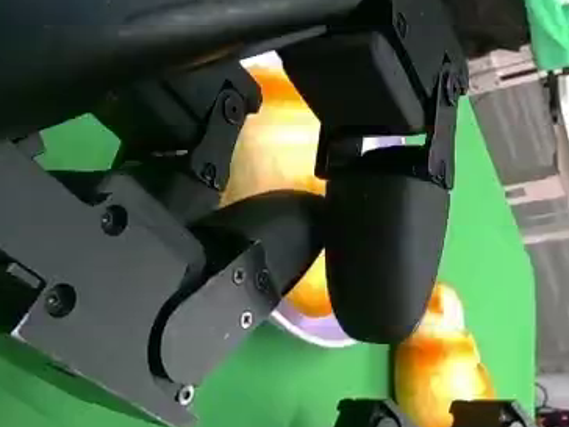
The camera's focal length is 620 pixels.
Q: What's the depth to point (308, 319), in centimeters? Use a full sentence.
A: The range from the camera to point (308, 319) is 26.3 cm.
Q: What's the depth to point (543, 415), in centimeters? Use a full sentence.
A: The range from the camera to point (543, 415) is 261.5 cm.
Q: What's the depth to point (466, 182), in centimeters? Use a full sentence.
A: The range from the camera to point (466, 182) is 59.0 cm.
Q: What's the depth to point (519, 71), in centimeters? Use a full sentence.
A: The range from the camera to point (519, 71) is 108.5 cm.
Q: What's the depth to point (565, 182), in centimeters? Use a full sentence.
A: The range from the camera to point (565, 182) is 128.6 cm.
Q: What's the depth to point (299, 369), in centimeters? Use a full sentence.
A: The range from the camera to point (299, 369) is 28.7 cm.
